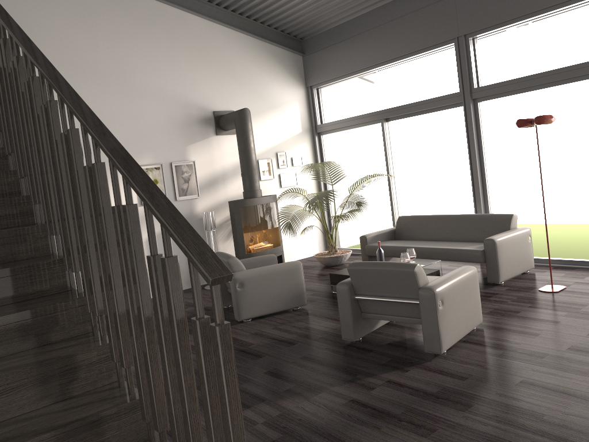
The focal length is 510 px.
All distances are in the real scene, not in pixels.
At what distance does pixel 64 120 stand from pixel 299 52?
742cm

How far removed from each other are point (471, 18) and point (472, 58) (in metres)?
0.52

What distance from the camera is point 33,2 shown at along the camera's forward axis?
21.5ft

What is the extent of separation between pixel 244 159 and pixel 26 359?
18.9ft

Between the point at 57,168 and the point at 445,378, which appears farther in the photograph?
the point at 445,378

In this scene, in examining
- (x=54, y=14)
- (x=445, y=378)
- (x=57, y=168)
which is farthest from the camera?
(x=54, y=14)

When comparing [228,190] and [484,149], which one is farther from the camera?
[228,190]

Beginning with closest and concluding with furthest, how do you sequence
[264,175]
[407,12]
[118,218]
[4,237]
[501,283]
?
[118,218] → [4,237] → [501,283] → [407,12] → [264,175]

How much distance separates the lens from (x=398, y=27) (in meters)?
7.57

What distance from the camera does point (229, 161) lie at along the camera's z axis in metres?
8.27

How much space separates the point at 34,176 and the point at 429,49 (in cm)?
589

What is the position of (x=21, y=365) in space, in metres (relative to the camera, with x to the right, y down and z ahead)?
(-1.11, 0.67, 2.07)

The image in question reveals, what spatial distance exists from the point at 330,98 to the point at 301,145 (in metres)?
1.21

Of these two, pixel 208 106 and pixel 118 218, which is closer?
pixel 118 218

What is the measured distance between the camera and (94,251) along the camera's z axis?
2265 millimetres

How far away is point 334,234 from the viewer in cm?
944

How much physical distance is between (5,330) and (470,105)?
20.1 feet

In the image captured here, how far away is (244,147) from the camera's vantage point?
7733 millimetres

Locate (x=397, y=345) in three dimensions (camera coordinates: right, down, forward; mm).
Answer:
(858, 1199, 4235)

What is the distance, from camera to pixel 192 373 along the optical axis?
164cm

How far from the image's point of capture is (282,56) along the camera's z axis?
903cm

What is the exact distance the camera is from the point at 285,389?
365 cm

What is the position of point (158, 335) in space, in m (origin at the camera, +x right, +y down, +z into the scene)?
(-0.46, 0.45, 1.73)
